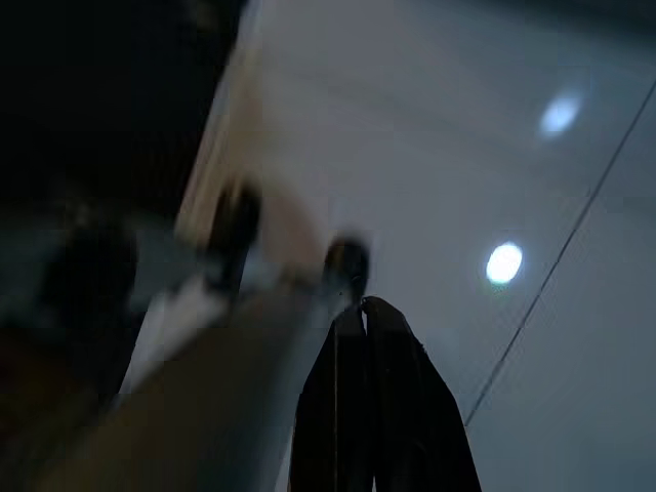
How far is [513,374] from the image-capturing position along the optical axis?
61.8cm

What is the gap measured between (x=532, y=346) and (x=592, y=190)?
23.8cm

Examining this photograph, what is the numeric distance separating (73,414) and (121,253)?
680mm

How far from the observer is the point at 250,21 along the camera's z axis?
62.2 centimetres

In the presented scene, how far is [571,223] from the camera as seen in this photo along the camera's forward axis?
0.580 metres

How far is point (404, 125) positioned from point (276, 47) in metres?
0.229

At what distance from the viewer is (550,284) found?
59.2 centimetres

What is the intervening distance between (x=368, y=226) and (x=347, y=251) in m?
0.050

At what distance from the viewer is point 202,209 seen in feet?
2.223

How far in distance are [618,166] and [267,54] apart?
1.728ft

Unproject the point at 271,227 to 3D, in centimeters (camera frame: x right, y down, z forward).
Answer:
(-9.1, -2.1, 65.5)

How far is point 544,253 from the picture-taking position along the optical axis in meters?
0.589

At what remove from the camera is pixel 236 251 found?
67.0 centimetres

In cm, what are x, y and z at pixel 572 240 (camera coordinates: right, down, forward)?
(34.2, 0.0, 58.2)

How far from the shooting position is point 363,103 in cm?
61.6

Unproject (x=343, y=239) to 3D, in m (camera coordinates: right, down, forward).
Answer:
(0.023, -0.002, 0.629)

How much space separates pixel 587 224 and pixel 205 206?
572 millimetres

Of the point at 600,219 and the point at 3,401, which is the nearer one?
the point at 600,219

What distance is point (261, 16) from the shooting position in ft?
2.084

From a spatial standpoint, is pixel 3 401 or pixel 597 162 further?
pixel 3 401
